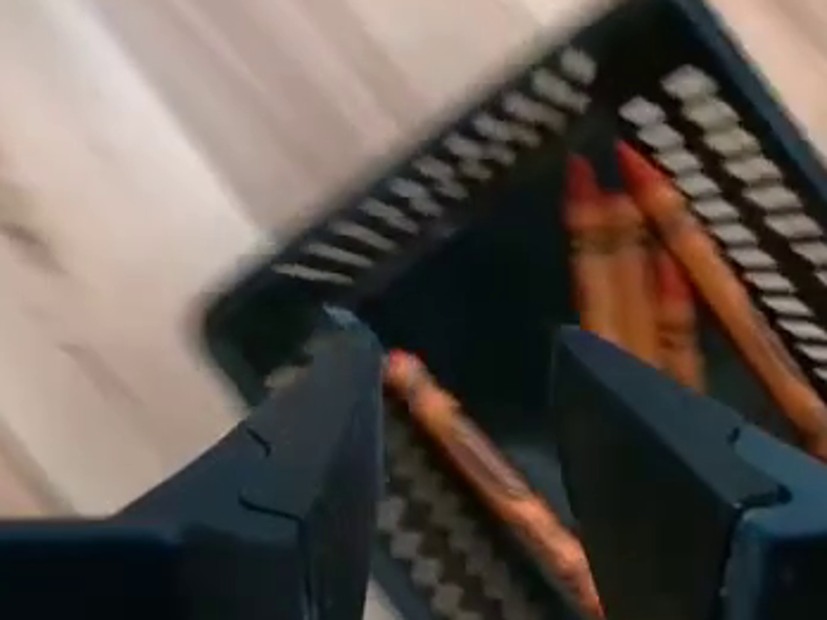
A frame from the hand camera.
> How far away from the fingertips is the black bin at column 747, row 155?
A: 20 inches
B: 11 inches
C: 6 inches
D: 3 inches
D
